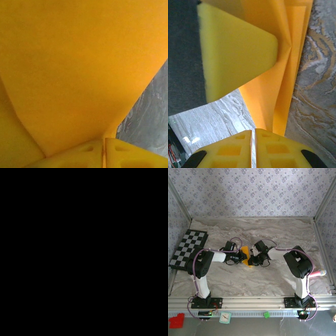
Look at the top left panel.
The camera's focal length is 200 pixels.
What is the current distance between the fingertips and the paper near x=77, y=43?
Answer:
It measures 2.1 inches.
